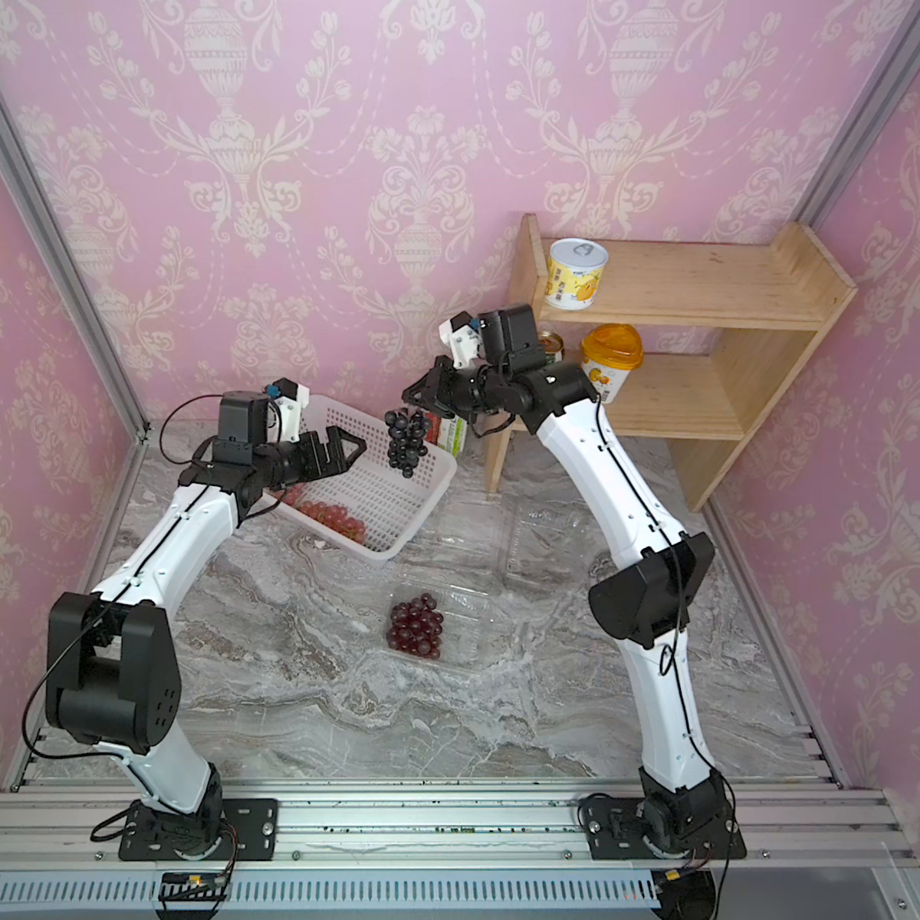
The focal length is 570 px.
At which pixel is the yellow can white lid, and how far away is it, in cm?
(574, 267), 72.8 cm
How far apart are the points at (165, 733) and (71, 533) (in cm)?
65.4
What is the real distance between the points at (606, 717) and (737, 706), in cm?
20.1
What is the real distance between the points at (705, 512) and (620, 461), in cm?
64.5
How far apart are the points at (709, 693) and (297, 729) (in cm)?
62.8
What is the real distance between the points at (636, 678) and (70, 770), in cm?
77.2
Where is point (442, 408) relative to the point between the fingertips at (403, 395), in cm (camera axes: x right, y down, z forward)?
4.9, 2.8, -8.3
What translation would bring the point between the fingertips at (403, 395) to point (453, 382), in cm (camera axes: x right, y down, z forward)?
6.2, -0.4, -9.1
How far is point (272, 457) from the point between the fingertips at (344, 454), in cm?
15.3
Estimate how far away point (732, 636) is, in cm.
92.9
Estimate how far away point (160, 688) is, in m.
0.476
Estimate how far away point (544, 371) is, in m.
0.641
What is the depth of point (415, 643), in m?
0.861
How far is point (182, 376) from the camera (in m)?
1.174
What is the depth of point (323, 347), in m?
1.108
